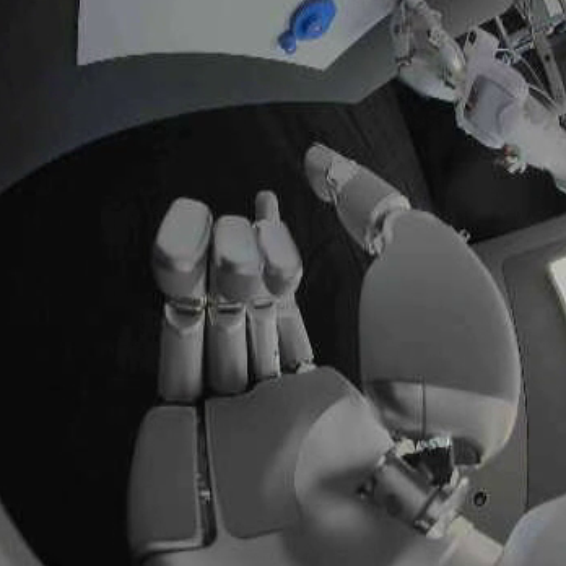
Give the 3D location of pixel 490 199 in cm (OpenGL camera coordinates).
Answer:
(293.2, 86.2, -209.0)

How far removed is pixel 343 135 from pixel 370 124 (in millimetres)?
494

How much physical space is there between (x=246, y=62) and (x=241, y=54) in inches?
0.95

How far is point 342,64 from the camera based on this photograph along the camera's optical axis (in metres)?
0.35

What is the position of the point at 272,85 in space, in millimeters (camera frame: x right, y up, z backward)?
(-28, 278, -324)

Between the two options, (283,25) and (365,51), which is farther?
(365,51)

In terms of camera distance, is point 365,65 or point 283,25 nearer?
point 283,25

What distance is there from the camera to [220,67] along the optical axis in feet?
0.71

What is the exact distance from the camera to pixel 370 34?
269 millimetres

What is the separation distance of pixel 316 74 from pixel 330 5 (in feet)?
0.66

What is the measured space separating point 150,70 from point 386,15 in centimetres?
35.4

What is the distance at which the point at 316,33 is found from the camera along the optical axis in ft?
0.65

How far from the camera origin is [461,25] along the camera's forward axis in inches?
10.48

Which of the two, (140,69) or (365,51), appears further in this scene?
(365,51)

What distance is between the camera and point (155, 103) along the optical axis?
0.21 m

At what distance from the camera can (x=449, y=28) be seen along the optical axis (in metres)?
0.28

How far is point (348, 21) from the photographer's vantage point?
0.707 ft

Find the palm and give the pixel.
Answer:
(257, 343)
